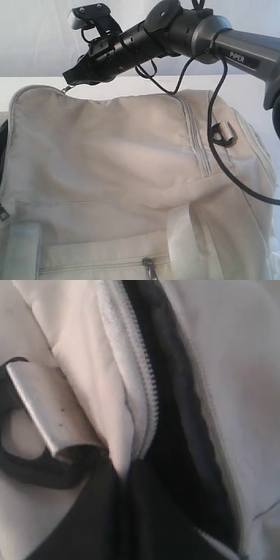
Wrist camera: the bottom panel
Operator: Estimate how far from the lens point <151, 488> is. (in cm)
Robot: 9.9 cm or so.
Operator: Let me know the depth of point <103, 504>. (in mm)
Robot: Estimated at 91 mm.
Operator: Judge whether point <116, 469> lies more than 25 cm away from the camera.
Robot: no
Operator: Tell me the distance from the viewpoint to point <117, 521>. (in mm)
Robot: About 96 mm from the camera.
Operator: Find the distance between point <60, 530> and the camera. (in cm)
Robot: 8.1 cm, roughly.
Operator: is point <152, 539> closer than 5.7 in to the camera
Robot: yes
